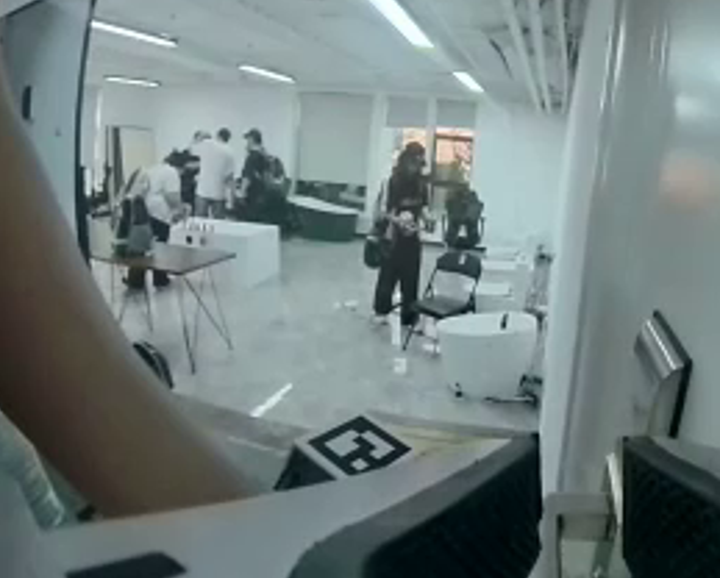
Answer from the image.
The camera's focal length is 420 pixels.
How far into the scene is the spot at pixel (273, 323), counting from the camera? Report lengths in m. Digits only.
4.05

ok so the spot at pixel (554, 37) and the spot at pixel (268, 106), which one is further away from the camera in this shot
spot at pixel (268, 106)

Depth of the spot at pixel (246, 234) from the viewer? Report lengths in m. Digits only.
4.91

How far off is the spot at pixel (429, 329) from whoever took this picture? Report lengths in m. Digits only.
3.86

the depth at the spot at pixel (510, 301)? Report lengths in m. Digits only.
3.46

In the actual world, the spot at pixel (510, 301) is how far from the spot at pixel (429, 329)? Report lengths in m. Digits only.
0.79

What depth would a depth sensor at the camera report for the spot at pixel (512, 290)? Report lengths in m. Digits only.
3.49

